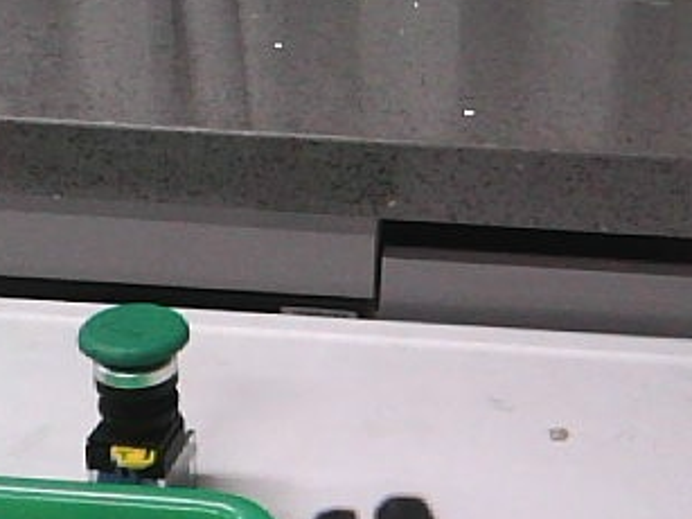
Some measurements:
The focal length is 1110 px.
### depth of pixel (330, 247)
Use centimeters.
55.3

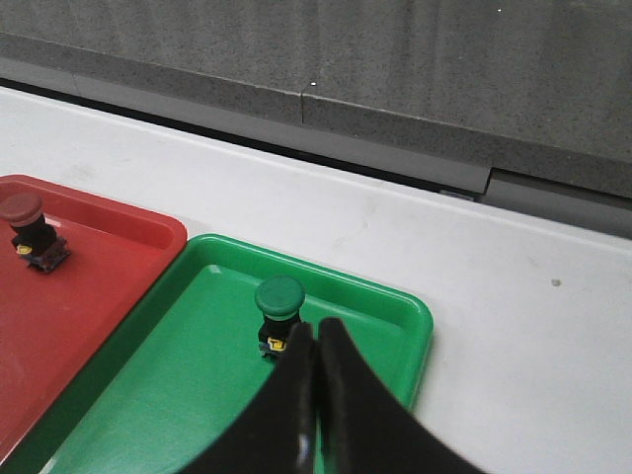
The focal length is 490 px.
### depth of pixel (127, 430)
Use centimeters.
37.1

